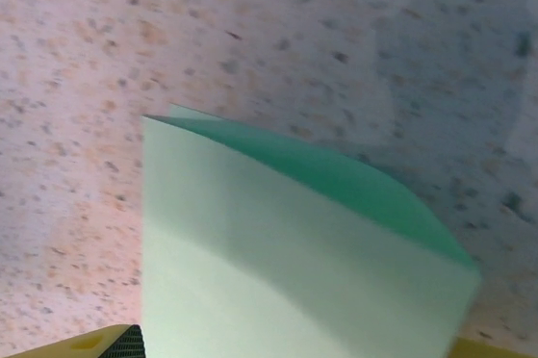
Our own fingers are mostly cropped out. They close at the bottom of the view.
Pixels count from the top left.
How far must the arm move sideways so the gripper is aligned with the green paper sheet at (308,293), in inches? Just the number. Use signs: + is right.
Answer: 0.5
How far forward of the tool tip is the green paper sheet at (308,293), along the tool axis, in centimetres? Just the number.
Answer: 1.5
